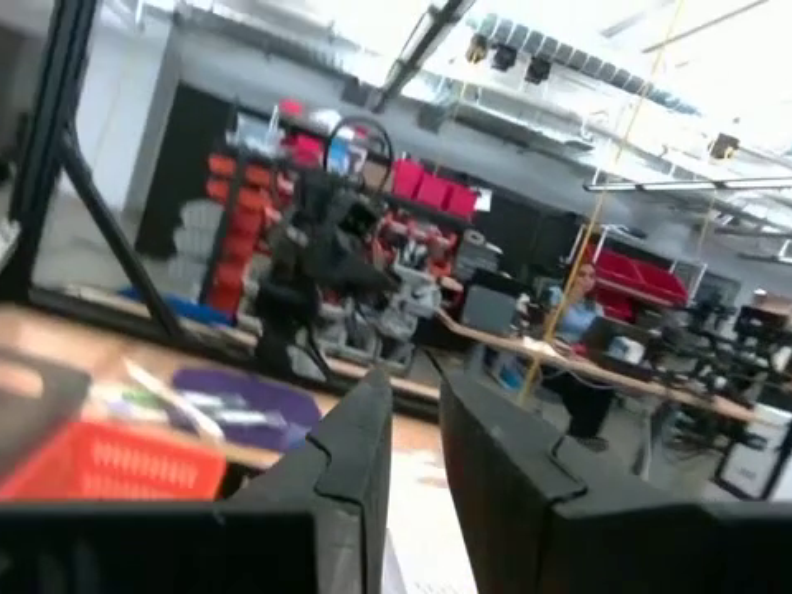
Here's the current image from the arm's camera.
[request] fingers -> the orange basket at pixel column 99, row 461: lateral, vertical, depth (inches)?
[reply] Expressed in the hand's own frame, the displacement to the orange basket is 8.1 inches to the left, 7.7 inches down and 9.1 inches forward.
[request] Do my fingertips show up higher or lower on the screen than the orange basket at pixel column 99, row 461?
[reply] The fingertips are higher in the image.
